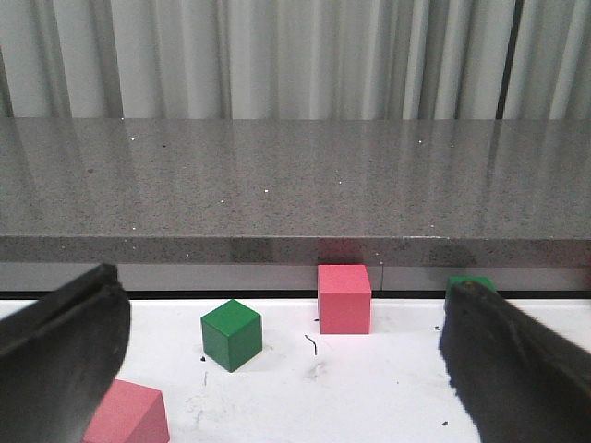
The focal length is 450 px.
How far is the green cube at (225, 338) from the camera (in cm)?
50.4
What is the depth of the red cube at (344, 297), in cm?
53.6
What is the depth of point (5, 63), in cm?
109.6
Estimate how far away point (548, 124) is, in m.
1.073
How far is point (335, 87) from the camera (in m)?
1.115
